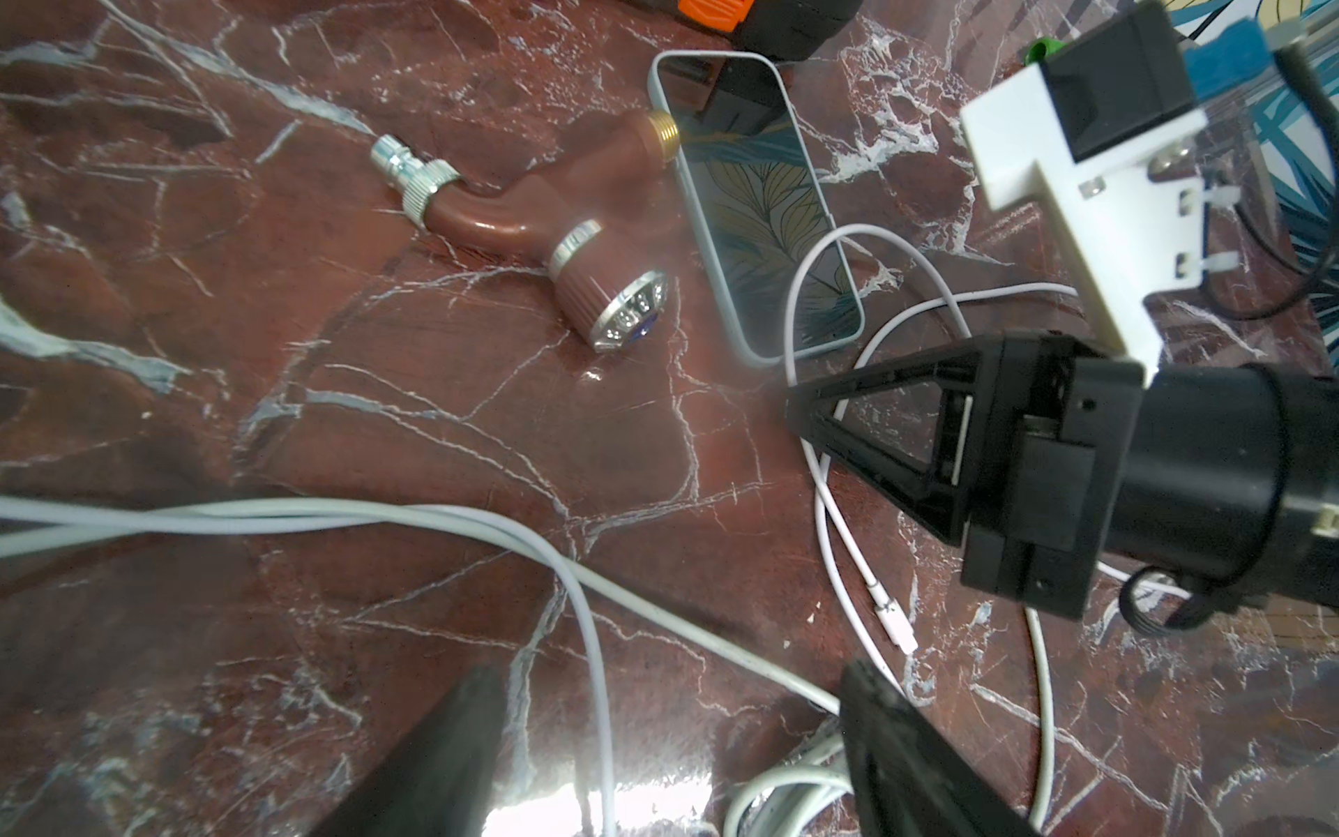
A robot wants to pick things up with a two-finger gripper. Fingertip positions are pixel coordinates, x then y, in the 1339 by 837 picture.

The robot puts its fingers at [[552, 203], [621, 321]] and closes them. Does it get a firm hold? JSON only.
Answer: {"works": false, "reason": "too_narrow"}

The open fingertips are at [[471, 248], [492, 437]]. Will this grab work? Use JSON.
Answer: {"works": false, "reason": "finger_hits_object"}

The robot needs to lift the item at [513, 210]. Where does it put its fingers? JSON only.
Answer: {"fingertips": [[540, 157], [607, 376]]}

